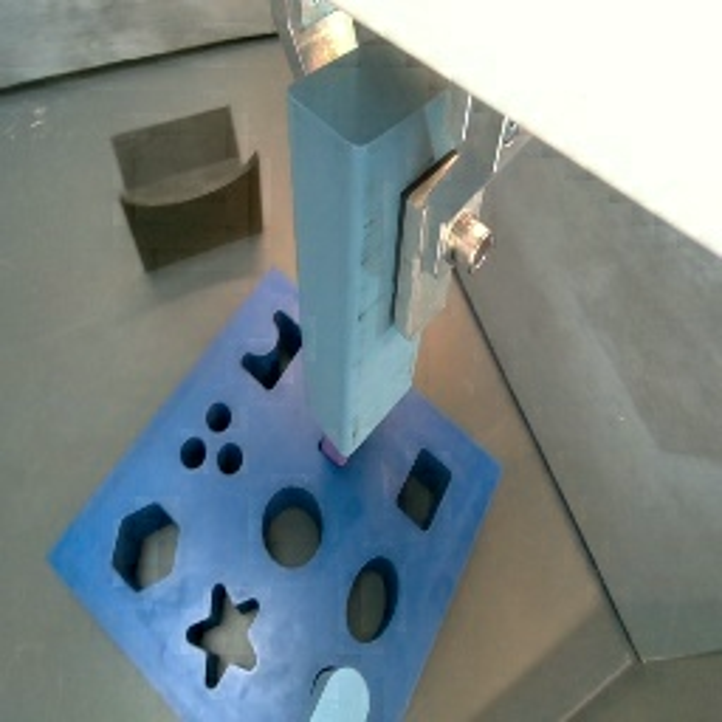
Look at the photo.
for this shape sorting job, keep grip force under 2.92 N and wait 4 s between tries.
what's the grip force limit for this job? the grip force has to stay under 2.92 N.
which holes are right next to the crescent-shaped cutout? the group of three small round holes is next to it.
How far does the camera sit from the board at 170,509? 30.1 centimeters
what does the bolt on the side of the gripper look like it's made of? shiny metal
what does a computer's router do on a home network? it passes data between your devices and the internet.
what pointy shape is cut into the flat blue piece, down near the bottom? star
